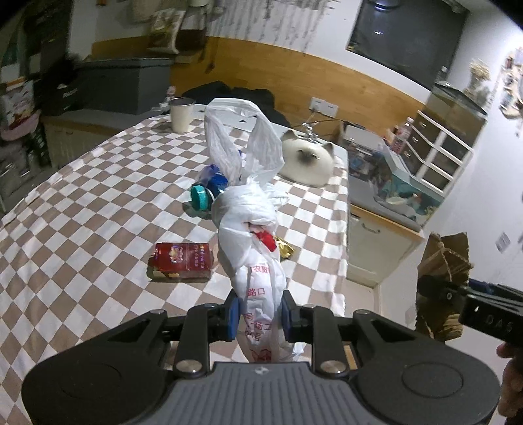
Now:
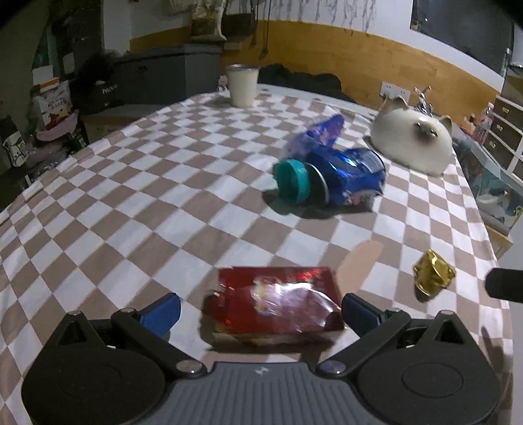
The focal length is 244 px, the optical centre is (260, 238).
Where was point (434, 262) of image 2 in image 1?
[278, 243]
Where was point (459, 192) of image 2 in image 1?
[333, 198]
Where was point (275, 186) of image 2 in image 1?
[190, 200]
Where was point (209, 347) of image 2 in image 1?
[151, 279]
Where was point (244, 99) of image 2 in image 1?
[180, 127]
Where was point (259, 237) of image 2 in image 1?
[177, 229]
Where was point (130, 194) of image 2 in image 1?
[105, 204]
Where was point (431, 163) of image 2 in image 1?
[313, 178]
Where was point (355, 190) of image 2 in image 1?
hidden
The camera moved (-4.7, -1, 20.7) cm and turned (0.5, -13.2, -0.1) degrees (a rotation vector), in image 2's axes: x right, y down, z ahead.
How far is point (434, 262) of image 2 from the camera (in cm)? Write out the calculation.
Same point in image 1: (278, 243)
Lens distortion: too large to triangulate
Depth ~ 19.0 cm
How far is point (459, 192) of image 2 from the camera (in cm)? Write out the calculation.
Same point in image 1: (333, 198)
Lens distortion: too large to triangulate
Depth ~ 33.2 cm
